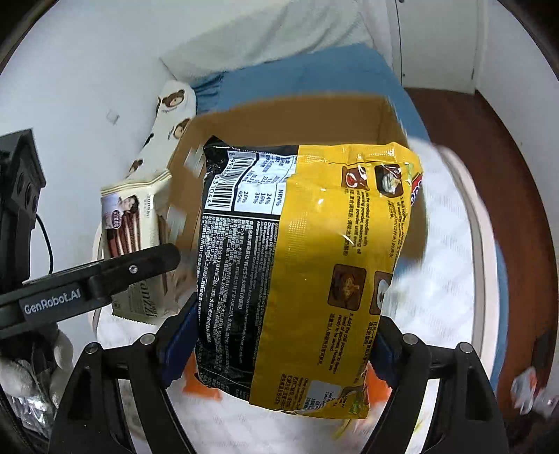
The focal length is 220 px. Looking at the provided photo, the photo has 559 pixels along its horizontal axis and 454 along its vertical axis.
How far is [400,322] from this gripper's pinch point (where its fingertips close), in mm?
167

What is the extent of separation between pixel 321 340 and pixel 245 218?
61 mm

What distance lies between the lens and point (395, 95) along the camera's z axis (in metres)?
0.66

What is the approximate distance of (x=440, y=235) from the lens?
0.694 ft

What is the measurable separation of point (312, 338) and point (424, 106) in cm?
169.4

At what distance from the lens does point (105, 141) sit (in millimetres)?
771

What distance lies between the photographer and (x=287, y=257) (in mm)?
86

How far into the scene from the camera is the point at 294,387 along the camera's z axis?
84 mm

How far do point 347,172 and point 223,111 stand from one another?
24.9 centimetres

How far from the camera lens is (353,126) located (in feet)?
0.84

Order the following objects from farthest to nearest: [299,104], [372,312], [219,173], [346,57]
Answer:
1. [346,57]
2. [299,104]
3. [219,173]
4. [372,312]

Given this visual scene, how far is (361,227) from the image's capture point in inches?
3.15

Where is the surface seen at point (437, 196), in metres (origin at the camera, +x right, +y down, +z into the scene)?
(0.212, -0.051, 0.228)

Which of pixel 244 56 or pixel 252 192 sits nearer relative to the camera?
pixel 252 192

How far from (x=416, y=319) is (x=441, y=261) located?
0.245 ft

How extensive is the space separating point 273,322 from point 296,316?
0.01m

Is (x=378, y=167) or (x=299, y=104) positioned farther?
(x=299, y=104)

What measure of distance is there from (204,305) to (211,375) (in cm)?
4.2

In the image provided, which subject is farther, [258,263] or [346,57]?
[346,57]

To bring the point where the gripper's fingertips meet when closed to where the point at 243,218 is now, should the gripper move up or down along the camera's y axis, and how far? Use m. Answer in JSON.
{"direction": "up", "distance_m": 0.043}

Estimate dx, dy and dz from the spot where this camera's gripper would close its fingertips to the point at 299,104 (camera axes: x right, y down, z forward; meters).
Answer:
(0.027, -0.203, 0.112)

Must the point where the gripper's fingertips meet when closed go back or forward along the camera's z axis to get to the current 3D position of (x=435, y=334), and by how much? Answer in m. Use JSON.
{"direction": "forward", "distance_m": 0.051}

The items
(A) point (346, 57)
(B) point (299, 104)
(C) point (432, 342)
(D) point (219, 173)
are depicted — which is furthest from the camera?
(A) point (346, 57)

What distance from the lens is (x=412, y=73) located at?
3.388 ft

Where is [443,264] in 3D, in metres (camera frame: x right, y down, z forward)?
(0.196, 0.036, 0.200)

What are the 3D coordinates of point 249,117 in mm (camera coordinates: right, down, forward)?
(-40, -164, 272)

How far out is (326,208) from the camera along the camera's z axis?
0.08 metres
